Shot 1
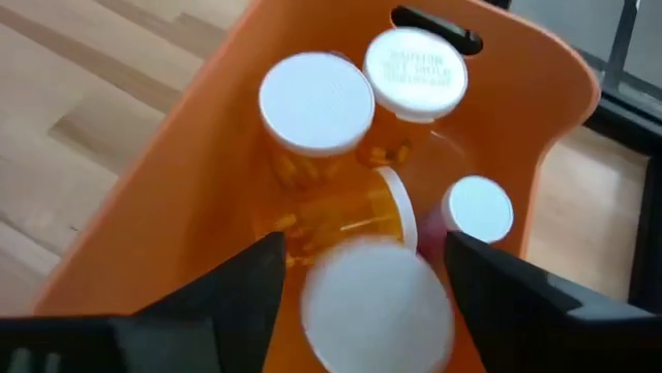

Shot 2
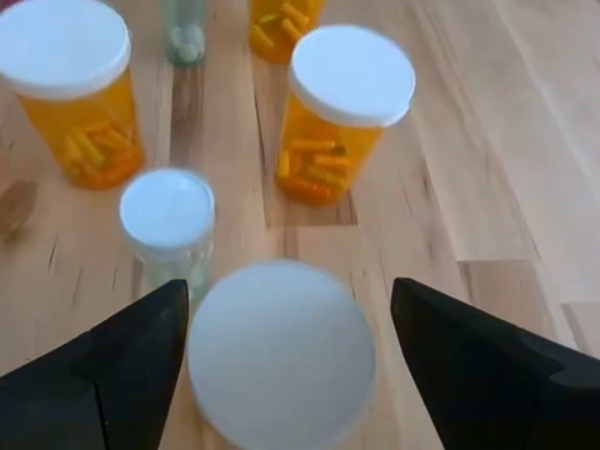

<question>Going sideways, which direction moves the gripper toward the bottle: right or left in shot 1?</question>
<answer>Right</answer>
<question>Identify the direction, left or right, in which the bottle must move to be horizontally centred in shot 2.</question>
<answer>Right</answer>
